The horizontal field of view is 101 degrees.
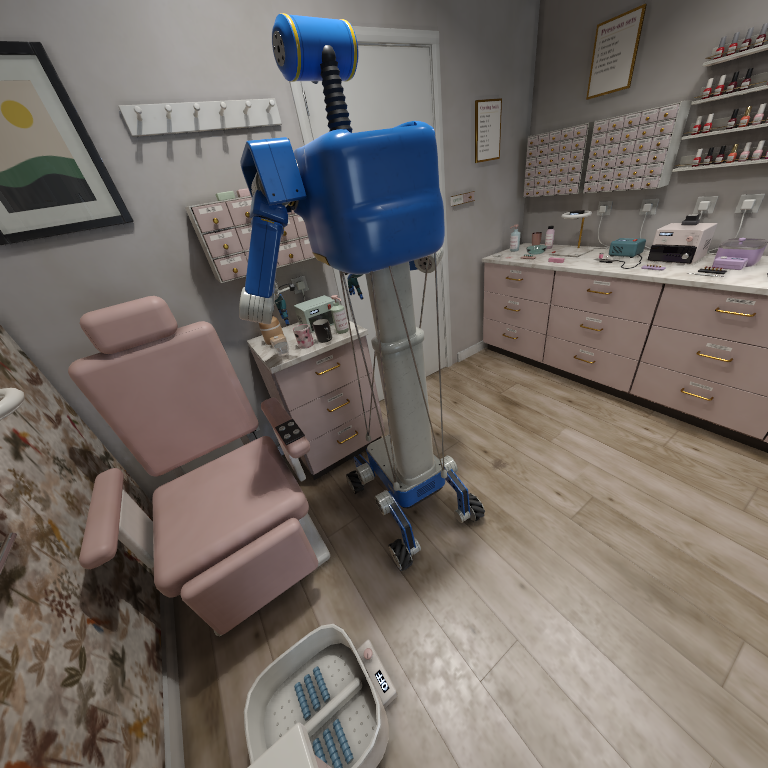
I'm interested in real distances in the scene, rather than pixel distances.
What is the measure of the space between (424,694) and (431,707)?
0.121ft

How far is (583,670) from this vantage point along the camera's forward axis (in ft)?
3.407

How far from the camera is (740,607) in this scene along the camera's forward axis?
1.111 m

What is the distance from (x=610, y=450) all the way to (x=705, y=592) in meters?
0.719

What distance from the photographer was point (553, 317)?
217.7 cm

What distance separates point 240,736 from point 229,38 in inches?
99.96

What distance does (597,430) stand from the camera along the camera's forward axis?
6.207 ft

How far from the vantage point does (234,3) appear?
1.230 m

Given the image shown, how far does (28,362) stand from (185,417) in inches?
25.35

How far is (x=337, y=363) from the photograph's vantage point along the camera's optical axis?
1.591 meters

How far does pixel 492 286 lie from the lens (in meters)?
2.493

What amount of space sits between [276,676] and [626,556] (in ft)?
4.622

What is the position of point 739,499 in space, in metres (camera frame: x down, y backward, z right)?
(0.520, -1.425, 1.601)

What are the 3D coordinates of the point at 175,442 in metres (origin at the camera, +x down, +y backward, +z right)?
(0.245, -1.324, -0.873)

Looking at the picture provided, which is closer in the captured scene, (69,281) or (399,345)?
(399,345)

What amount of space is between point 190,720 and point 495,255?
9.592 ft

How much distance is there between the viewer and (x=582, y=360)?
2094 millimetres

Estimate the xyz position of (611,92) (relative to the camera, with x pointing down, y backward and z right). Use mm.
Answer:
(-1692, -1836, 1320)

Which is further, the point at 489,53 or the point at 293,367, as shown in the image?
the point at 489,53

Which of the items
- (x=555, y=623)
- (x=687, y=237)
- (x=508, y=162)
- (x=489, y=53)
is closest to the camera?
(x=555, y=623)

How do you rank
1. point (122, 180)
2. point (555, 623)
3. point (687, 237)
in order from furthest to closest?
point (687, 237) > point (122, 180) > point (555, 623)

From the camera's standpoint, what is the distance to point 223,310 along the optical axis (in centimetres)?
161.5

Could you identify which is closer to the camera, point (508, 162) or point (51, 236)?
point (51, 236)
